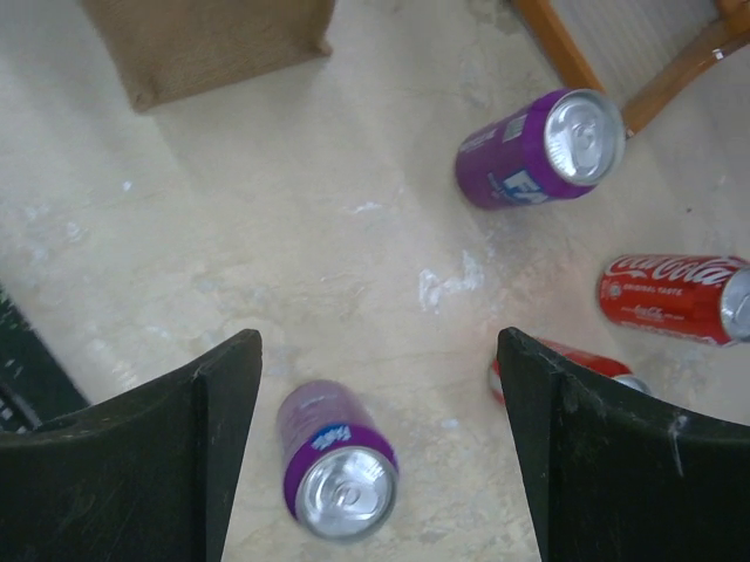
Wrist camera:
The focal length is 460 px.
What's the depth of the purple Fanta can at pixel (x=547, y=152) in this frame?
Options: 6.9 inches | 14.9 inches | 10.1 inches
10.1 inches
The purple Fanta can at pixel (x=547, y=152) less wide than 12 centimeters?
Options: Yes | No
Yes
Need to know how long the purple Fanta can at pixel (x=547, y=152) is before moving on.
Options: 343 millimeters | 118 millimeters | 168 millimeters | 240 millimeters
118 millimeters
